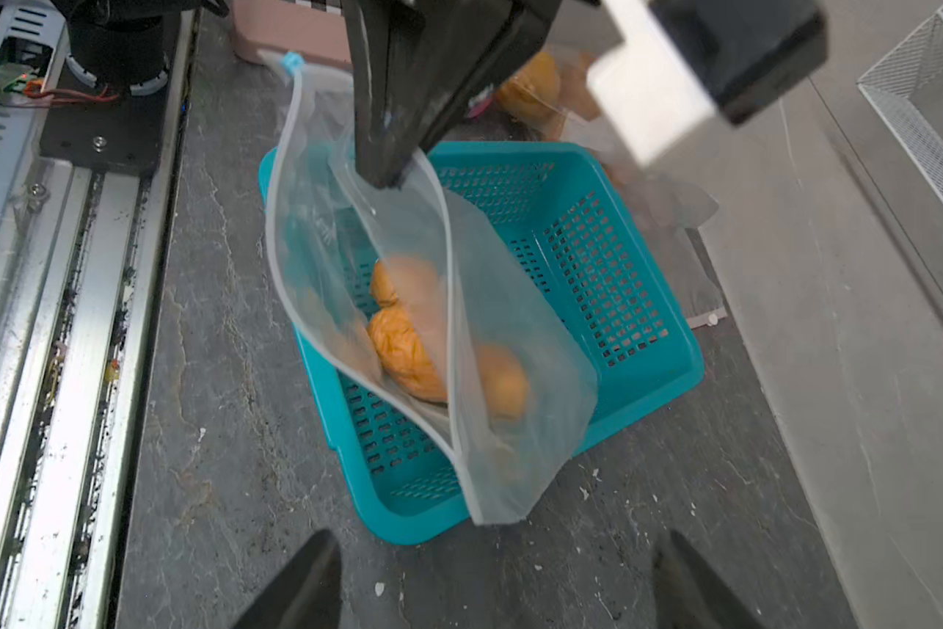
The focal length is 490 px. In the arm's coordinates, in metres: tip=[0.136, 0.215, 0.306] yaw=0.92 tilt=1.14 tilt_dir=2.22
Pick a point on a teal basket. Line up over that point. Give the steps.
Teal basket: at (628, 288)
Where the gripper would land: (262, 607)
Gap right in the picture ≈ 0.267 m
Gap up in the picture ≈ 0.266 m
Picture right, in the arm's axes = (cos(yaw), sin(yaw)) = (cos(0.92), sin(0.92)) = (0.606, 0.796)
Picture up, in the arm's axes = (-sin(yaw), cos(yaw)) = (-0.796, 0.606)
Move = gap right × picture right + gap up × picture up = 0.267 × (0.606, 0.796) + 0.266 × (-0.796, 0.606) = (-0.050, 0.374) m
Goal = tip + move = (0.136, 0.215) + (-0.050, 0.374) = (0.086, 0.589) m
Distance to move = √((-0.050)² + 0.374²) = 0.377 m
Lined up before the move (within 0.02 m)? 0.377 ≥ 0.02, so no
